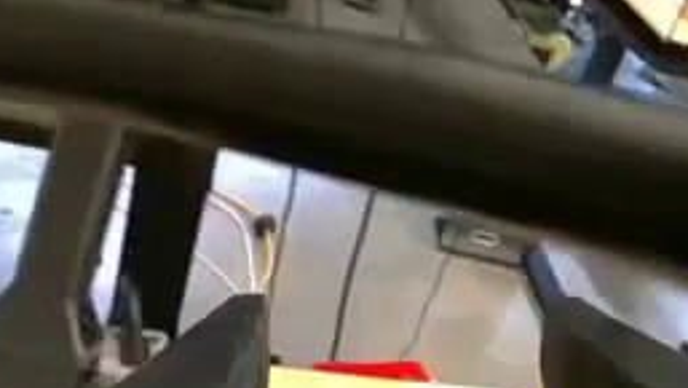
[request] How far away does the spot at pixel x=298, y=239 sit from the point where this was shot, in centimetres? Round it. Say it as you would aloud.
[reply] two hundred thirty-nine centimetres
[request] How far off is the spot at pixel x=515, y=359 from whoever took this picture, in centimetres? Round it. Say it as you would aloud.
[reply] two hundred eighteen centimetres
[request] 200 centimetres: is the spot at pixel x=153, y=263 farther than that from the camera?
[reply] no
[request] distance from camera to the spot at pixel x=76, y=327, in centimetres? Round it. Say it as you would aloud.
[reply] fifty-one centimetres
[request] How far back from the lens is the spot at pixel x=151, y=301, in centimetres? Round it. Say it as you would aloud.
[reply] eighty-seven centimetres
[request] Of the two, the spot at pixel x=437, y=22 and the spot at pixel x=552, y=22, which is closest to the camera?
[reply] the spot at pixel x=437, y=22
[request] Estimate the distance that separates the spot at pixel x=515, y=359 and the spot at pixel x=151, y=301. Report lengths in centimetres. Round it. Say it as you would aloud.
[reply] one hundred forty-nine centimetres
